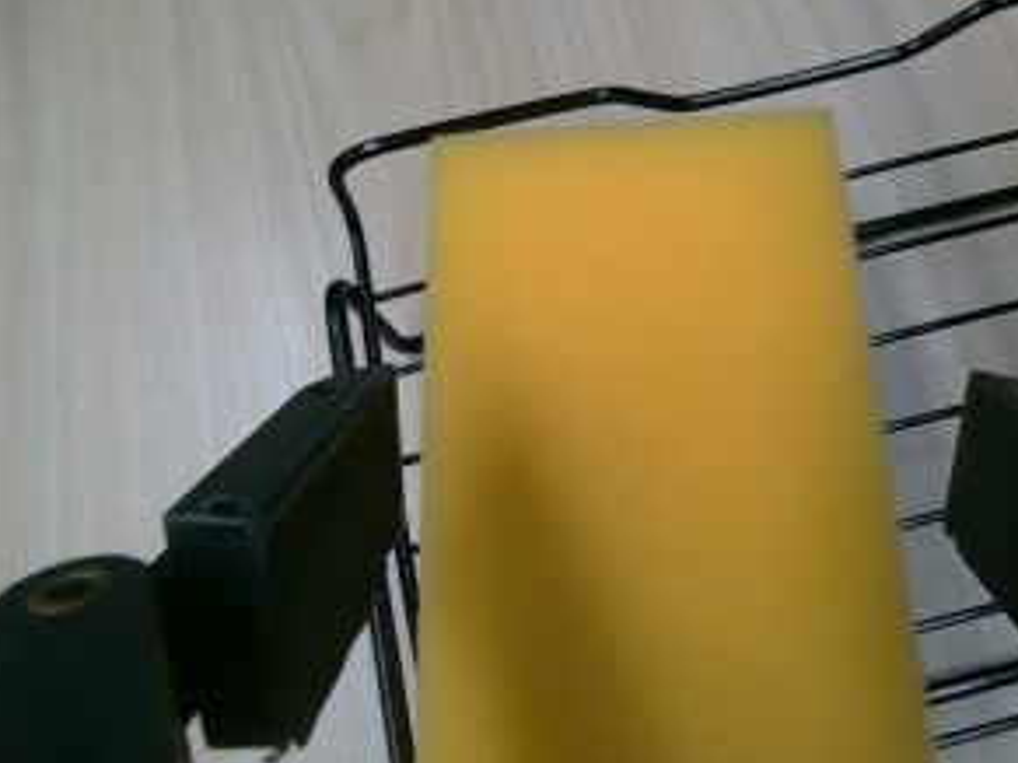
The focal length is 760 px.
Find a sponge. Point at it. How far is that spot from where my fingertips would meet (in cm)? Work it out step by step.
Where the fingertips would meet: at (660, 411), depth ≈ 11.2 cm
Sponge: at (648, 369), depth ≈ 11.5 cm
Ahead = object depth − fingertip depth = 11.5 − 11.2 = 0.3 cm
Right of the fingertips ≈ -0.1 cm
Down from the fingertips ≈ -0.6 cm
Distance = √(ahead² + right² + down²) = √(0.3² + (-0.1)² + (-0.6)²) = 0.7 cm
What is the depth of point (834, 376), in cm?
11.3
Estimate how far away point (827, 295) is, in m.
0.12
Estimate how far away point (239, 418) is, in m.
0.19
